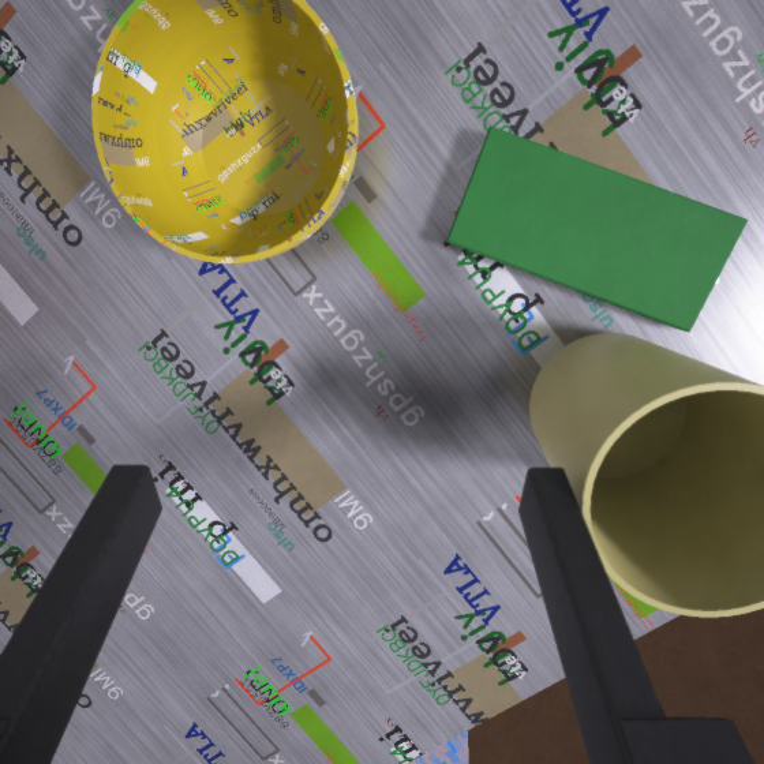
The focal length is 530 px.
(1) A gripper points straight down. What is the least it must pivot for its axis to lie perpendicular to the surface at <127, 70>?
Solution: ~81 deg
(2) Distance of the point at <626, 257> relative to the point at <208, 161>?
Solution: ~6.8 in
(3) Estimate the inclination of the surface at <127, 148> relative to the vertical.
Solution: ~12 deg
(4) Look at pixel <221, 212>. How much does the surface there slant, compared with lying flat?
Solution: ~48 deg
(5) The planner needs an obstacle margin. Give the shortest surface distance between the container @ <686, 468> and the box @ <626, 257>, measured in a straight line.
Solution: ~0.3 in
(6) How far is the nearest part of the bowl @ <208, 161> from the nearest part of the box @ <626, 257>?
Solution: ~1.7 in
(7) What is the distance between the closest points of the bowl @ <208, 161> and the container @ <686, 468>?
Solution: ~4.0 in
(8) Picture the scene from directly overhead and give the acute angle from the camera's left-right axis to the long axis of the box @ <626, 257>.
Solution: ~20 deg
